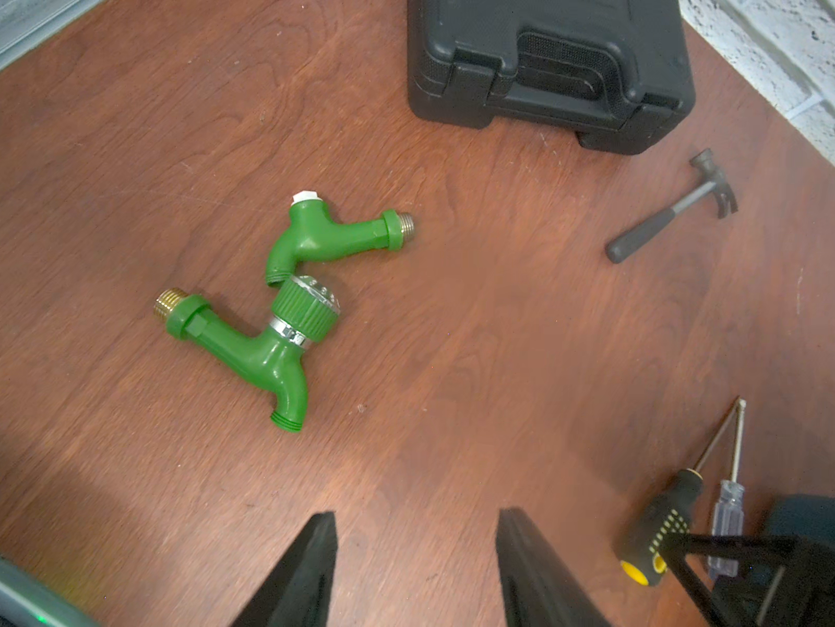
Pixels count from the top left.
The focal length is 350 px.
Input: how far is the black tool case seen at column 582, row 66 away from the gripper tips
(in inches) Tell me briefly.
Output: Approximately 13.3 inches.
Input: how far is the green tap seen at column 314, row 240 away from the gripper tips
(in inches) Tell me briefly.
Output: Approximately 7.3 inches.
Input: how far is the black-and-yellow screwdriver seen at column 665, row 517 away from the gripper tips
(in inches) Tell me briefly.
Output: Approximately 10.3 inches.
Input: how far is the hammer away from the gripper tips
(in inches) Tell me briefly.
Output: Approximately 12.9 inches.
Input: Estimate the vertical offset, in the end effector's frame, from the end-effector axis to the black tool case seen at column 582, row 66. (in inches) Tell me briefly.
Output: The gripper should go 5.1 inches up.
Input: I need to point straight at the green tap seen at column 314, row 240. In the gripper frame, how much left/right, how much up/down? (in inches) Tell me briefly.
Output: Go 2.9 inches left and 1.0 inches up.
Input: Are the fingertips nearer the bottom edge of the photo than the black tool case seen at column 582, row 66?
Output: Yes.
